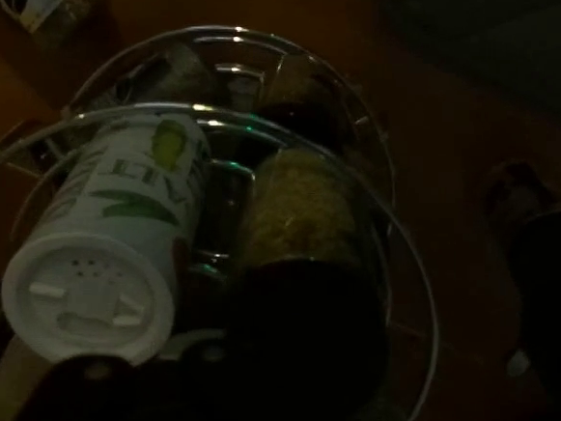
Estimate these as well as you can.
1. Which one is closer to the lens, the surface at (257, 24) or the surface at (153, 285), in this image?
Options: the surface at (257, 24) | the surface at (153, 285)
the surface at (153, 285)
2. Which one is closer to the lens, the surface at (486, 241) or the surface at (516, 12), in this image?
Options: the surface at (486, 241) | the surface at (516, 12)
the surface at (516, 12)
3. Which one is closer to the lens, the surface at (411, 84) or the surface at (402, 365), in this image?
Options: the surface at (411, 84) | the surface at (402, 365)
the surface at (411, 84)
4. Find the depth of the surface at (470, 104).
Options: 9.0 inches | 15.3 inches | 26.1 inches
15.3 inches
